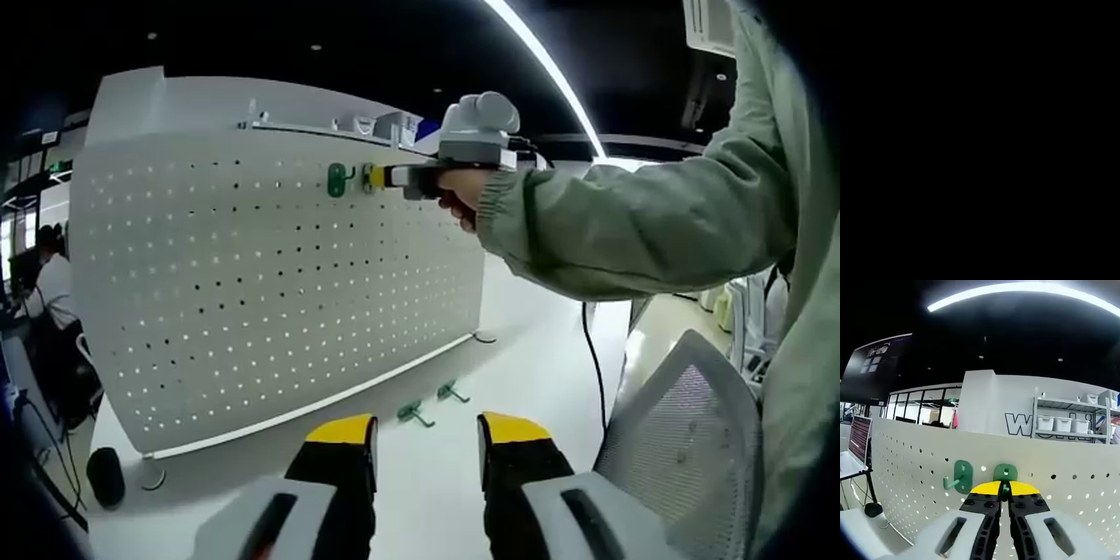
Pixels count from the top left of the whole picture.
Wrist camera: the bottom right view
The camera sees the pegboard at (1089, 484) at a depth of 3.3 inches.
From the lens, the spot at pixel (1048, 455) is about 4.2 inches away.
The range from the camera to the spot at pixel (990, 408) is 106.5 inches.
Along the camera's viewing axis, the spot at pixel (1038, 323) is 52.5 inches out.
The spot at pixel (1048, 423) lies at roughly 69.6 inches from the camera.
